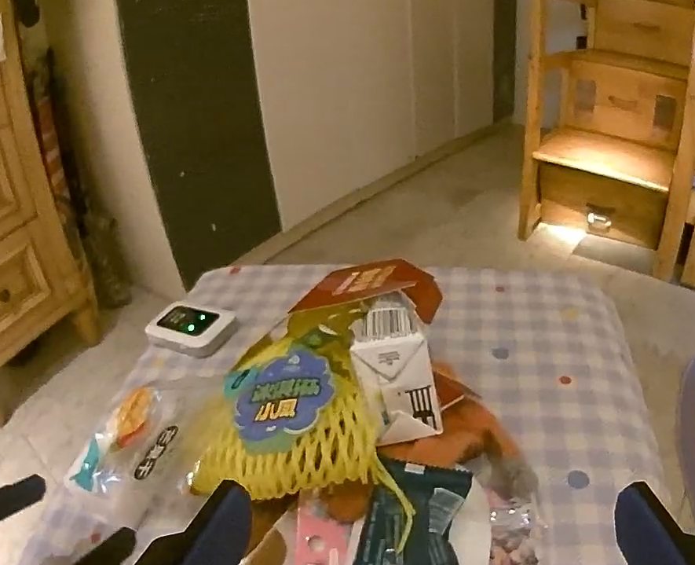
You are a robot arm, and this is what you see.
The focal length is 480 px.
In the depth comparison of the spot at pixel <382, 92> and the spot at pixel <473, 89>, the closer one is the spot at pixel <382, 92>.
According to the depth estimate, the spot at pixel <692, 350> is 90.1 cm from the camera.
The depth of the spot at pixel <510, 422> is 31.7 cm.
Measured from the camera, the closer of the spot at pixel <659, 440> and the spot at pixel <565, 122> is the spot at pixel <659, 440>.
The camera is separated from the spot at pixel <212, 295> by 52.8 cm.
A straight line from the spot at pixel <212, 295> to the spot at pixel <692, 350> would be 101.6 cm long.
